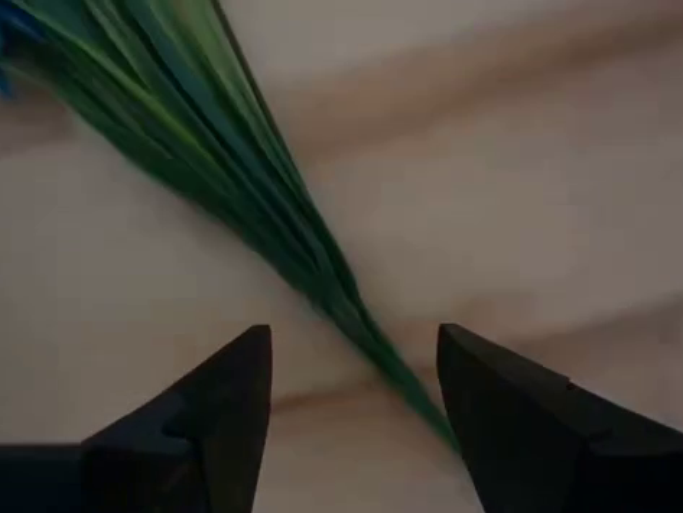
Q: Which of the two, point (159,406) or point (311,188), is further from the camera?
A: point (311,188)
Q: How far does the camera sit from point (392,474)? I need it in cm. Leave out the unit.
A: 14
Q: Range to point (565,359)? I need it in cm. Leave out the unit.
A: 14
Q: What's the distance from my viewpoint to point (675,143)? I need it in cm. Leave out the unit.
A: 14
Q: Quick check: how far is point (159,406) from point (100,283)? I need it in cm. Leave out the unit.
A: 9
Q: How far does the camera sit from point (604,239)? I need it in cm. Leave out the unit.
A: 14
